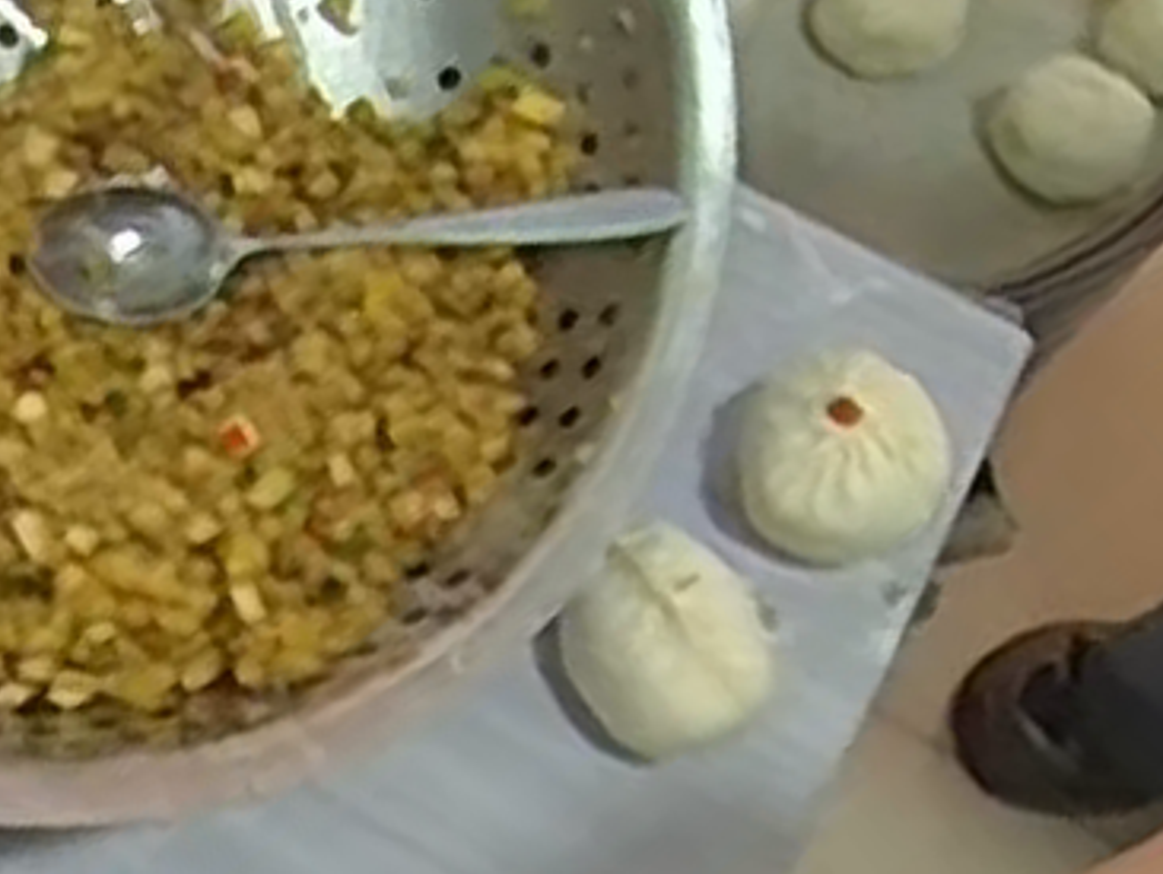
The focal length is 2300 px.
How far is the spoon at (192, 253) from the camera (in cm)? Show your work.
Opposite edges: (35, 232), (676, 228)
True size across the view ≈ 19.3 cm
Size in the image = √((676 − 35)² + (232 − 228)²) = 641 px
Distance = focal length × true size / size in the image = 2300 × 19.3 / 641 = 69.3 cm
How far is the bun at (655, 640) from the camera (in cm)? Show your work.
Opposite edges: (610, 546), (766, 702)
True size across the view ≈ 6.8 cm
Size in the image = √((766 − 610)² + (702 − 546)²) = 221 px
Distance = focal length × true size / size in the image = 2300 × 6.8 / 221 = 70.8 cm
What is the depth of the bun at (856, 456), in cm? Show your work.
Opposite edges: (839, 348), (839, 567)
True size across the view ≈ 7.1 cm
Size in the image = 567 − 348 = 219 px
Distance = focal length × true size / size in the image = 2300 × 7.1 / 219 = 74.6 cm
